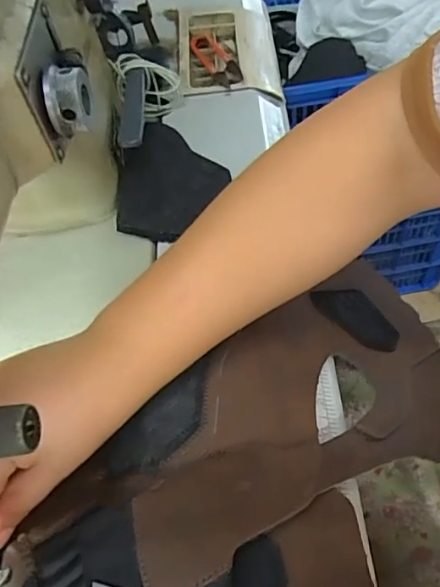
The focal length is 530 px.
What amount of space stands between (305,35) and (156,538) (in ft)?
2.519

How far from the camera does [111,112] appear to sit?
45.1cm

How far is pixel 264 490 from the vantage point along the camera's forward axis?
0.953ft

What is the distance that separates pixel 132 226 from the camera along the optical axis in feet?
1.386

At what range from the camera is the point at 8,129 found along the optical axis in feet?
0.923

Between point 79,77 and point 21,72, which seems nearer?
point 21,72

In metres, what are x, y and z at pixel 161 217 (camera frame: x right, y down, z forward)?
(-0.045, -0.059, 0.419)

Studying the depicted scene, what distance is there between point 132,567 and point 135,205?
0.857ft

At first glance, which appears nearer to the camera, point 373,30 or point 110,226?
point 110,226

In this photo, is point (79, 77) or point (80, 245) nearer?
point (79, 77)

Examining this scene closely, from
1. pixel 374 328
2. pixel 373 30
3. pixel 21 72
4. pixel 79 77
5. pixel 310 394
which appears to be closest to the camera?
pixel 21 72

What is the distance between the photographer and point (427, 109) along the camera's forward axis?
0.861ft

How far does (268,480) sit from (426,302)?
3.136 feet

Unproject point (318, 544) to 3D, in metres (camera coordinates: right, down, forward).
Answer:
(0.054, 0.135, 0.283)

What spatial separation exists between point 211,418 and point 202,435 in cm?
1.1

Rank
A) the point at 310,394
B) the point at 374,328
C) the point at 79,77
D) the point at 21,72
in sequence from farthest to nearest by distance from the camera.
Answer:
1. the point at 374,328
2. the point at 310,394
3. the point at 79,77
4. the point at 21,72

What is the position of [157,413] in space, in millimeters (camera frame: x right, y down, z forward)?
(-36, 72, 321)

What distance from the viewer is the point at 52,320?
1.296 ft

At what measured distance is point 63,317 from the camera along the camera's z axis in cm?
39.5

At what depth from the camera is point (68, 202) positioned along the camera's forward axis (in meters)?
0.426

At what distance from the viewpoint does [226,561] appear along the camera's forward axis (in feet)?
0.873

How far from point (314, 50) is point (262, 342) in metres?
0.588

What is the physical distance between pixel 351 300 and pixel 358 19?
0.539m
